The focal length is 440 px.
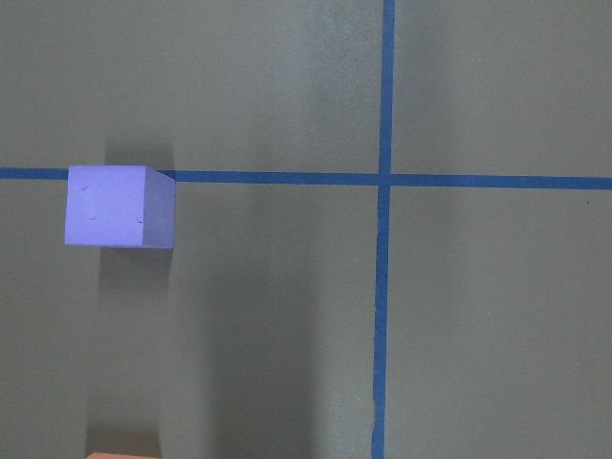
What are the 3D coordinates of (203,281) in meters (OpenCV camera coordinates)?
(-0.089, 0.046, 0.380)

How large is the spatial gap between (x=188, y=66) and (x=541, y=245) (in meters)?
0.341

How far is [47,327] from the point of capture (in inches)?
15.27

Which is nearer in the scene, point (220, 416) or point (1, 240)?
point (220, 416)

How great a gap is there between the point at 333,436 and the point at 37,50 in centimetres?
43.8

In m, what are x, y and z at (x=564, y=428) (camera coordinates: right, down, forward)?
(0.205, 0.159, 0.347)

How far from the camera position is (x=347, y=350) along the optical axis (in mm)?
366

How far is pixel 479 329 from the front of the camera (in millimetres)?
359

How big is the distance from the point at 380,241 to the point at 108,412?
27.4 cm

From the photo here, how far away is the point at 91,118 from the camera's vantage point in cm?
40.1

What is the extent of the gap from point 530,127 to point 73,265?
41.2 cm

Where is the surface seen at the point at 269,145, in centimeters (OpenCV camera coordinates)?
(-3.2, -7.2, 38.5)

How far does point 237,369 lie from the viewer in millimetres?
371

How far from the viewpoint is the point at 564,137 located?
366 mm

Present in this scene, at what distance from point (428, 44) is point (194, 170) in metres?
0.232

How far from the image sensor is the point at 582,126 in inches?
14.38

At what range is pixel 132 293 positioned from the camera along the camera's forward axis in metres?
0.384

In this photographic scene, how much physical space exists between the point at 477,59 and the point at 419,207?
0.450 ft

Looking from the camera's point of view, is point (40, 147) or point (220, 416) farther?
point (40, 147)

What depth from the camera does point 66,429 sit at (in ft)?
1.243

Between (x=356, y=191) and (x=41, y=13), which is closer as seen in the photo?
(x=356, y=191)
